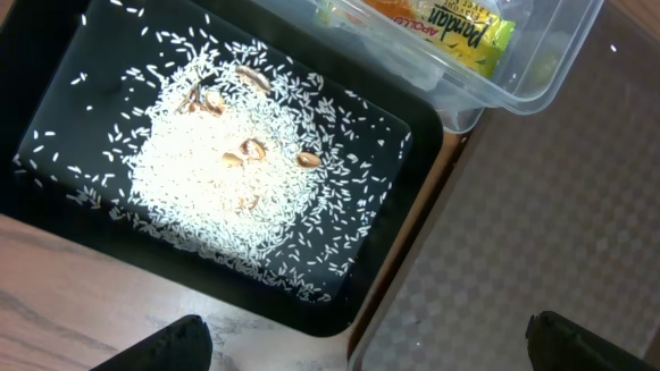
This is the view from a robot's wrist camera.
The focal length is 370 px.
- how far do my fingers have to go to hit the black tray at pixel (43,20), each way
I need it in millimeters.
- About 204 mm left, 74 mm up and 188 mm forward.
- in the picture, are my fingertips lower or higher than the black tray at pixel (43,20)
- In the picture, the fingertips appear lower than the black tray at pixel (43,20).
